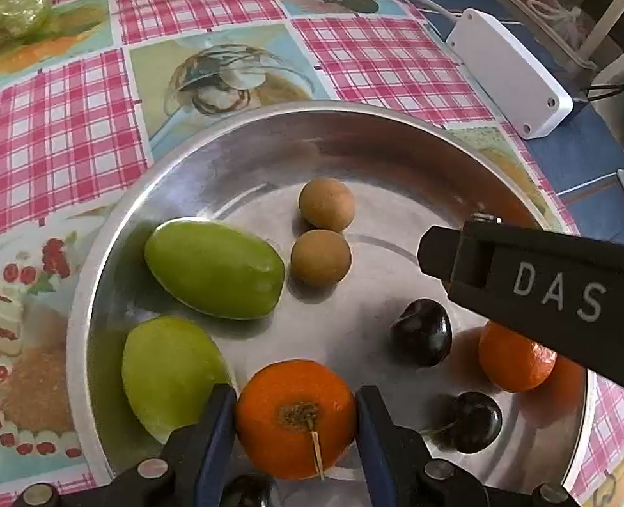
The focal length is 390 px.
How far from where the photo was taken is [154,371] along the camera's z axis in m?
0.116

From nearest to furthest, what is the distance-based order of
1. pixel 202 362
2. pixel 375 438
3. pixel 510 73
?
pixel 375 438
pixel 202 362
pixel 510 73

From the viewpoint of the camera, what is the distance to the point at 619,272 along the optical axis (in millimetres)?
42

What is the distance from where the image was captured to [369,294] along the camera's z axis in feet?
0.589

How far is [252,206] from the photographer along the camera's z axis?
18.2 centimetres

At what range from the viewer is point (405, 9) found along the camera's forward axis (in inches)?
11.93

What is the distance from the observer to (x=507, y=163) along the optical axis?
9.57 inches

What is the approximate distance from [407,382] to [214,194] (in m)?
0.121

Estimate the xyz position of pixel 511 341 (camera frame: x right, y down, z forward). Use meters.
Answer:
(0.088, 0.036, 0.153)

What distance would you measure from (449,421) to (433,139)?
13.7 centimetres

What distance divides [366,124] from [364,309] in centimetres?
9.1

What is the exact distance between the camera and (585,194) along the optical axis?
25.6 centimetres

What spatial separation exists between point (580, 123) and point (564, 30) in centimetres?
21.9

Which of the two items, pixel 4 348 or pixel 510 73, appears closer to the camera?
pixel 4 348

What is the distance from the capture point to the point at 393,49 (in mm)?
270

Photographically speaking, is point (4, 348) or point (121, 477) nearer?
point (121, 477)

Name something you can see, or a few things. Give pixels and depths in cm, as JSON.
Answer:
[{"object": "loose orange", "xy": [514, 364], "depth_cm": 15.1}, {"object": "round steel bowl", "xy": [257, 174], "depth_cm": 18.2}]

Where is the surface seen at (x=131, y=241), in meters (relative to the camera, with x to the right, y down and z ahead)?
(-0.069, -0.005, 0.141)
